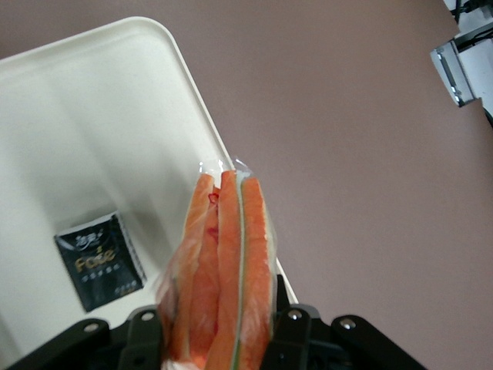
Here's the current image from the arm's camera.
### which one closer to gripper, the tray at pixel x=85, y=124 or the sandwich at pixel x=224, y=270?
the sandwich

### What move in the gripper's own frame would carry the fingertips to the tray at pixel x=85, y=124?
left by 146 mm, then up by 94 mm, then forward by 136 mm

